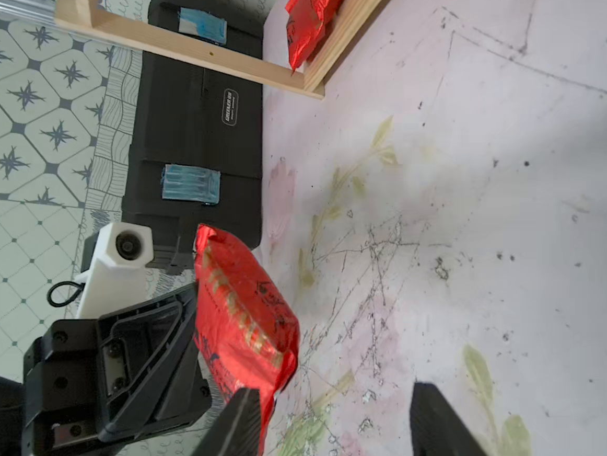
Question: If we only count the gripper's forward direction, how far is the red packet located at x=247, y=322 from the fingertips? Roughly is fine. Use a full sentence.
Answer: Only counting the approach direction, the red packet located at x=247, y=322 is forward of the fingertip plane by 5 cm.

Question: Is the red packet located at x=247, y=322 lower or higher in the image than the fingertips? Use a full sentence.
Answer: In the image, the red packet located at x=247, y=322 appears higher than the fingertips.

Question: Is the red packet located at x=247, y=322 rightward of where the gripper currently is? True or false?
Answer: false

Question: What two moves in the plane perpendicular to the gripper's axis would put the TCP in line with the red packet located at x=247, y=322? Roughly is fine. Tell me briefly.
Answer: Move the gripper 4 cm left and 2 cm down.

